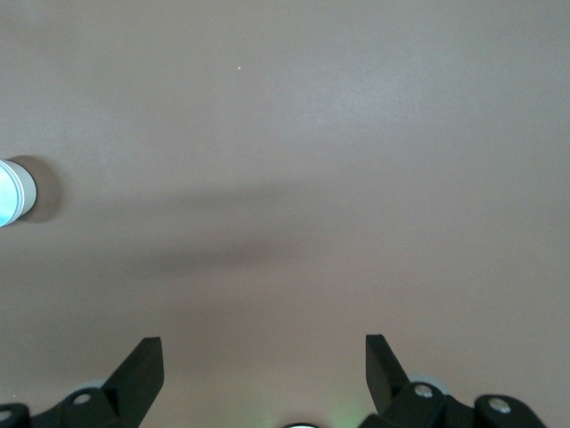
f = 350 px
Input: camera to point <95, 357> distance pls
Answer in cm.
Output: 69 cm.
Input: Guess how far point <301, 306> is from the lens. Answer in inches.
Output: 25 in.
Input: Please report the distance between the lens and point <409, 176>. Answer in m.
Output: 0.58 m.
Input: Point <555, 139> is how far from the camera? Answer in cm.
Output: 56 cm.
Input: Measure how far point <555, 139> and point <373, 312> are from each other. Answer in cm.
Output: 42 cm.
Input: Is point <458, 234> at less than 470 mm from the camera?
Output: No.
